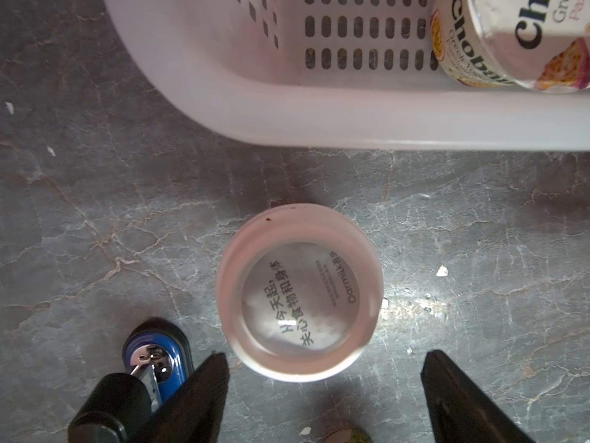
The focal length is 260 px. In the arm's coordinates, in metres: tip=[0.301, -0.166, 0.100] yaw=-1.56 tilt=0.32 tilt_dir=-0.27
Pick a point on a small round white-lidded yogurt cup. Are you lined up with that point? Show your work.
Small round white-lidded yogurt cup: pixel (299, 293)
Spot straight below the gripper: (322, 336)
Error right in the picture ≈ -0.010 m
Error up in the picture ≈ 0.016 m
Picture right, in the arm's axes = (cos(yaw), sin(yaw)) = (cos(-1.56), sin(-1.56)) = (0.011, -1.000)
Picture up, in the arm's axes = (-sin(yaw), cos(yaw)) = (1.000, 0.011)
Move = error right × picture right + error up × picture up = -0.010 × (0.011, -1.000) + 0.016 × (1.000, 0.011) = (0.016, 0.010) m
New position = tip + move = (0.301, -0.166) + (0.016, 0.010) = (0.317, -0.156) m
Length of the move = √(0.016² + 0.010²) = 0.019 m
Lined up (within 0.02 m)? 0.019 < 0.02, so yes
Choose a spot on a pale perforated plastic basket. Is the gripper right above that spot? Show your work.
Pale perforated plastic basket: pixel (359, 124)
Spot straight below the gripper: (322, 336)
Error right in the picture ≈ 0.007 m
Error up in the picture ≈ 0.076 m
Picture right, in the arm's axes = (cos(yaw), sin(yaw)) = (cos(-1.56), sin(-1.56)) = (0.011, -1.000)
Picture up, in the arm's axes = (-sin(yaw), cos(yaw)) = (1.000, 0.011)
Move = error right × picture right + error up × picture up = 0.007 × (0.011, -1.000) + 0.076 × (1.000, 0.011) = (0.076, -0.006) m
New position = tip + move = (0.301, -0.166) + (0.076, -0.006) = (0.377, -0.172) m
Length of the move = √(0.076² + (-0.006)²) = 0.076 m
Lined up (within 0.02 m)? 0.076 ≥ 0.02, so no
